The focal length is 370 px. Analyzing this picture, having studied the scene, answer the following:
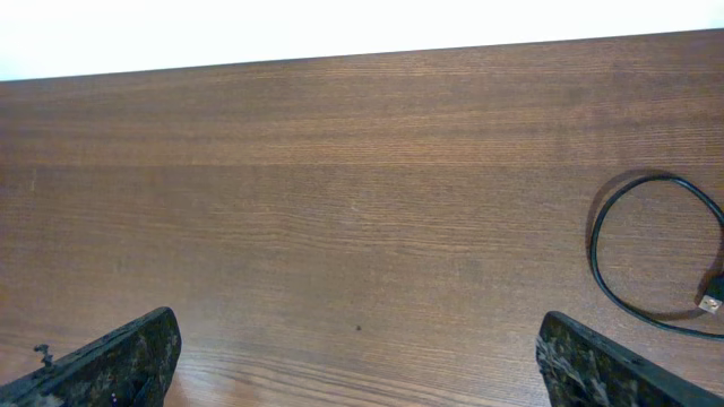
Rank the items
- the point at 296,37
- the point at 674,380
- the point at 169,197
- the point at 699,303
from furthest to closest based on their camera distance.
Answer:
the point at 169,197 > the point at 296,37 > the point at 699,303 > the point at 674,380

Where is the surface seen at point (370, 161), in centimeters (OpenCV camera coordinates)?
(1.4, -4.9, 44.5)

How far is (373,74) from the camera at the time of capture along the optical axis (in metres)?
0.464

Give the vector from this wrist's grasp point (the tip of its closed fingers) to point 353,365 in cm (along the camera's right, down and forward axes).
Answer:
(-0.6, 14.8, 31.4)

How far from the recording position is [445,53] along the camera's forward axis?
446 mm

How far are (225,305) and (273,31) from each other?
1.123 feet

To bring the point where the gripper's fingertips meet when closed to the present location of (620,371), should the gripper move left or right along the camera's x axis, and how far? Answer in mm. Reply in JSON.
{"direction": "right", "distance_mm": 48}

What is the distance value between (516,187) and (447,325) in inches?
6.59

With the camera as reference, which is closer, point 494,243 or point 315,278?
point 494,243

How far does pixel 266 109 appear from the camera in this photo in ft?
1.615

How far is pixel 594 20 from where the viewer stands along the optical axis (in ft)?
1.251

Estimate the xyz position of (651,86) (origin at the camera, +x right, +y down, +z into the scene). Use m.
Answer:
(0.309, -0.123, 0.385)

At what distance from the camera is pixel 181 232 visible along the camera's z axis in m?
0.491

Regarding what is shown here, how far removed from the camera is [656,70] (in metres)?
0.387

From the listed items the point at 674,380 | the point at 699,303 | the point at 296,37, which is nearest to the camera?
the point at 674,380

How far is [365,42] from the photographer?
450mm

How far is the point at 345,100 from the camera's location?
1.533 feet

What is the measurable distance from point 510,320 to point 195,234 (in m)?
0.398

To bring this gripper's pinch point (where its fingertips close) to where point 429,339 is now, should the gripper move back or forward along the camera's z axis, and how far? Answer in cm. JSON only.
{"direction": "forward", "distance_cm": 30.0}

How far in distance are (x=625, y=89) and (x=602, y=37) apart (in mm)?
66

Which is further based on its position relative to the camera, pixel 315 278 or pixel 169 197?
pixel 169 197

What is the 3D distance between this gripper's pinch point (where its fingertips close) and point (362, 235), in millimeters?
337

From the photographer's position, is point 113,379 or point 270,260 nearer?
point 113,379

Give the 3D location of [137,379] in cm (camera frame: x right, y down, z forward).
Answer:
(-4.8, 3.8, 7.8)

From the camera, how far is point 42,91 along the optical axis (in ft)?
1.973

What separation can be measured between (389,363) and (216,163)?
336mm

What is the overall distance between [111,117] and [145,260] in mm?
235
